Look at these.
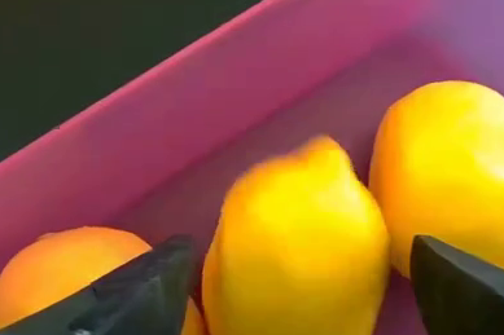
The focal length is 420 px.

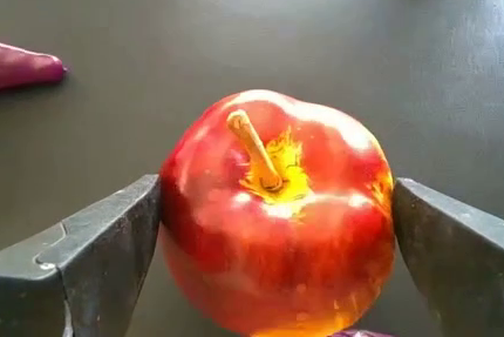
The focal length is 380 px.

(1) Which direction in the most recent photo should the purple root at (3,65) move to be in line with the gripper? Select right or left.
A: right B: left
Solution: A
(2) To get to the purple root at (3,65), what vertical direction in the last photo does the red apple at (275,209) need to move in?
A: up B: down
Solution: A
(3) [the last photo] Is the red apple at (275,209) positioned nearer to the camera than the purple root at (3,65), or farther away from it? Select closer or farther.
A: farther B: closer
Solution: B
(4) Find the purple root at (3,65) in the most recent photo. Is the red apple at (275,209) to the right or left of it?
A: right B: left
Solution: A
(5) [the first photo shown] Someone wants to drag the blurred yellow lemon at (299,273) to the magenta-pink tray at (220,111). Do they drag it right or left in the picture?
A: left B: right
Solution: A
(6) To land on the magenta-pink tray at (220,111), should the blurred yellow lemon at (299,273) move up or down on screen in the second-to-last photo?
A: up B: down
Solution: A
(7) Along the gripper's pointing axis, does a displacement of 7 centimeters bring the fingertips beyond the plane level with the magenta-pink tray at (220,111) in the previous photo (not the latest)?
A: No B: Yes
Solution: B
